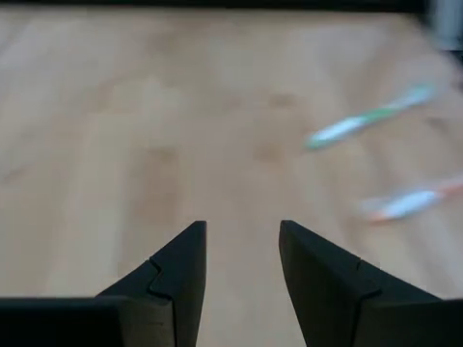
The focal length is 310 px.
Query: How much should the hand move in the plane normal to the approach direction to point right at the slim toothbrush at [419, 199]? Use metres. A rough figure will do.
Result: Shift 0.17 m right and 0.06 m down.
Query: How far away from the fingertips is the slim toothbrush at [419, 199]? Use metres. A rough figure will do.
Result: The gap is 0.24 m.
